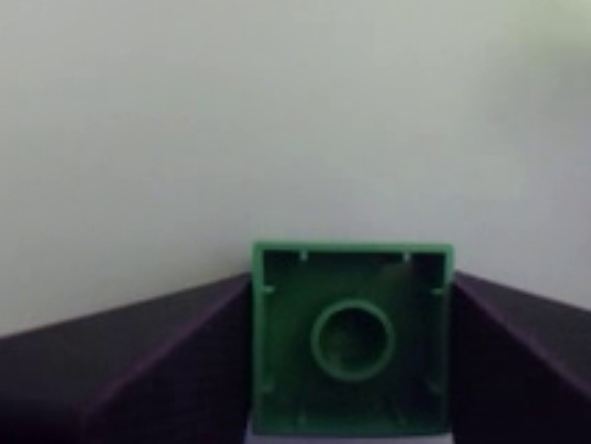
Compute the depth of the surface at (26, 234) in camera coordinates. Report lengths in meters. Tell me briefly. Measured from the camera, the surface at (26, 234) is 0.122 m away.
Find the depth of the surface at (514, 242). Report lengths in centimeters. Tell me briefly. The surface at (514, 242) is at a depth of 12.0 cm.
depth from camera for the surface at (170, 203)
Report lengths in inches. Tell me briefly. In this image, the depth of the surface at (170, 203) is roughly 4.8 in.
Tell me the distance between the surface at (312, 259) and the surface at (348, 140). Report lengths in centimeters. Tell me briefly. From the surface at (312, 259) to the surface at (348, 140) it is 2.8 cm.
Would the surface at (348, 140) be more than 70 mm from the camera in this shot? Yes.
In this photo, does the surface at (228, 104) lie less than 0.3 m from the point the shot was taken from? Yes.
